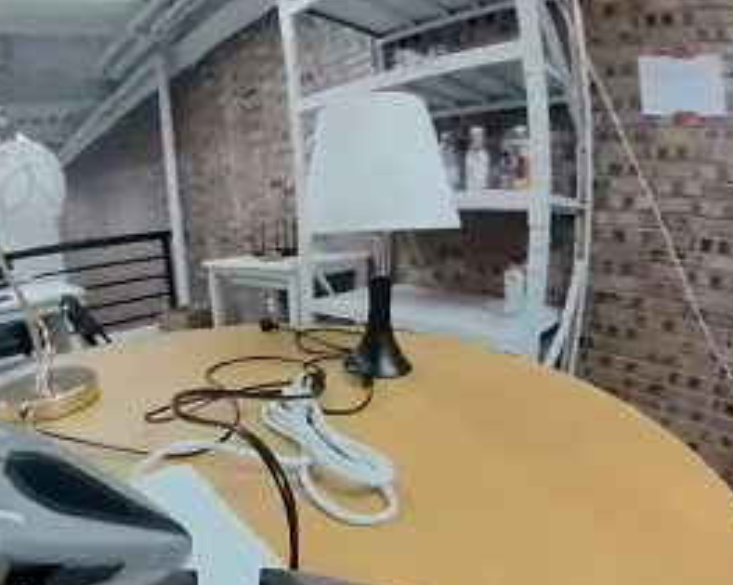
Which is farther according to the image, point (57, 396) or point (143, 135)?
point (143, 135)

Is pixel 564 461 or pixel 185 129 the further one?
pixel 185 129

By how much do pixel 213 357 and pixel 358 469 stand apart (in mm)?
415

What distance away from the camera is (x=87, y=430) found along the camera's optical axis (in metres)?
0.381

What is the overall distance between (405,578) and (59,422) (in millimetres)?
426

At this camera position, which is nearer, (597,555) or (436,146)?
(597,555)

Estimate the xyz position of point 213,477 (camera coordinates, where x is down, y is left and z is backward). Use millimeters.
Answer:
(159, 126, -319)

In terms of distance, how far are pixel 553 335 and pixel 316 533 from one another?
1.575m

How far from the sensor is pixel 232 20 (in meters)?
2.733

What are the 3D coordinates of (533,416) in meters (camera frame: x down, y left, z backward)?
(0.135, -0.197, -0.482)

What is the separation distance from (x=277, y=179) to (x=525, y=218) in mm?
1573

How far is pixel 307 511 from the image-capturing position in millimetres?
291

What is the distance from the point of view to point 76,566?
0.099m

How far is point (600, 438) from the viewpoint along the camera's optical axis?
43.2 centimetres

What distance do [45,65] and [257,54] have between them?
7.892 feet

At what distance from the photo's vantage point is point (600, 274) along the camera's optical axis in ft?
5.524

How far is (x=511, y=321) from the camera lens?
1476 mm

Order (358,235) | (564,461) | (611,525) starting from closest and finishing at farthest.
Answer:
(611,525) < (564,461) < (358,235)

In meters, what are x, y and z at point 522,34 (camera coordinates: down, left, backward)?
(-0.702, -0.452, -1.131)

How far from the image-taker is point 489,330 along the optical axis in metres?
1.376

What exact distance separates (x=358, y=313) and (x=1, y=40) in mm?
3815

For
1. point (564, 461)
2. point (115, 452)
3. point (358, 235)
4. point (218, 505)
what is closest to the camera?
point (218, 505)

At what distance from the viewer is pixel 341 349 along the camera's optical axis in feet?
2.342
